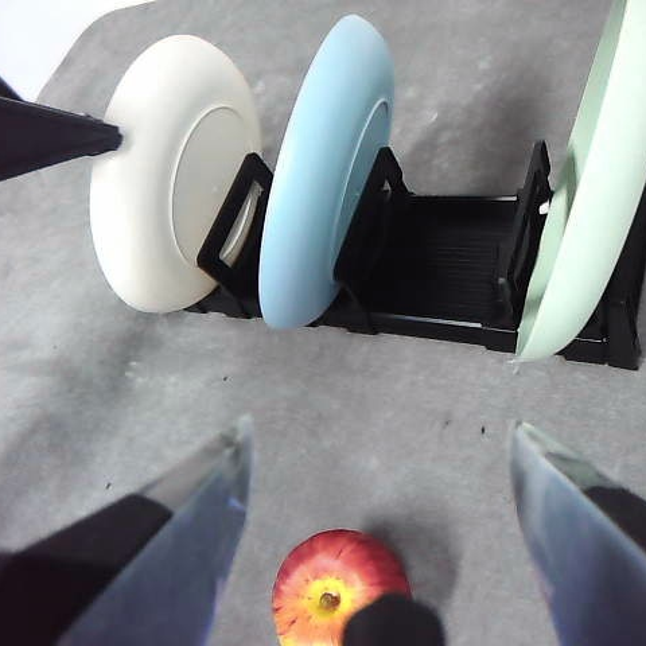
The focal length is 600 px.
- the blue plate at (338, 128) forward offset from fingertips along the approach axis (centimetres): 20.7
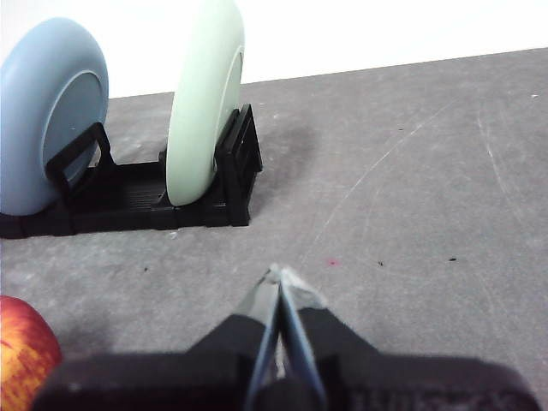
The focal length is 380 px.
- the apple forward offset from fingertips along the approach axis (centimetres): 5.5
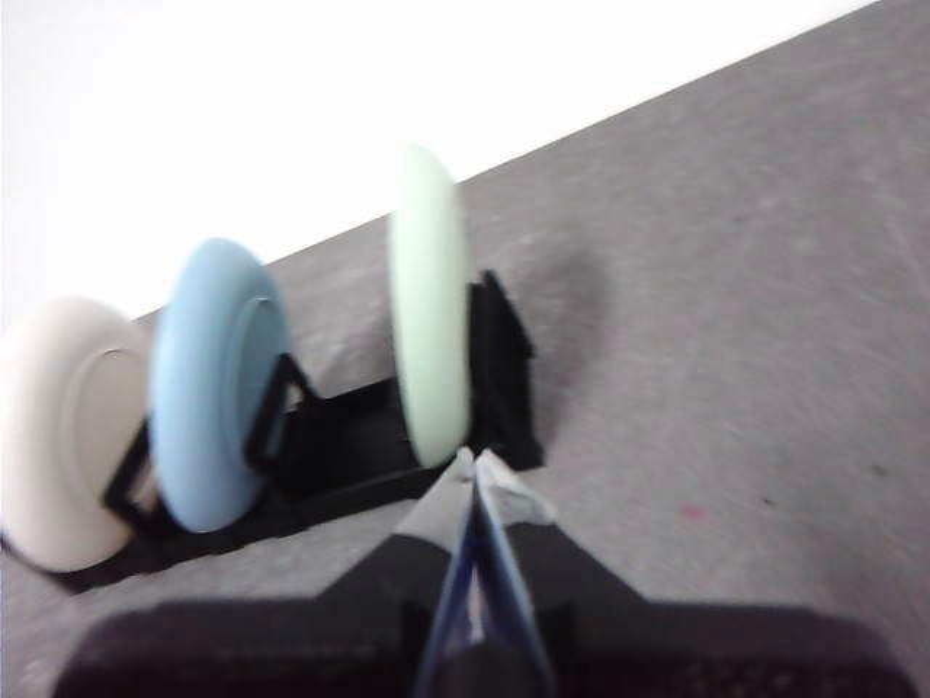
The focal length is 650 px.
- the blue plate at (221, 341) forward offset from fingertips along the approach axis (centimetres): 24.3
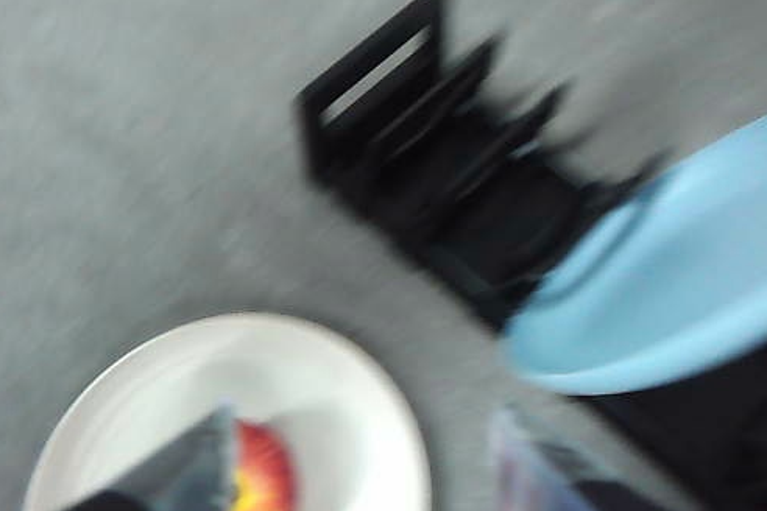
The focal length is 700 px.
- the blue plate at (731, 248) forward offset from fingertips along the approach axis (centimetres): 14.5
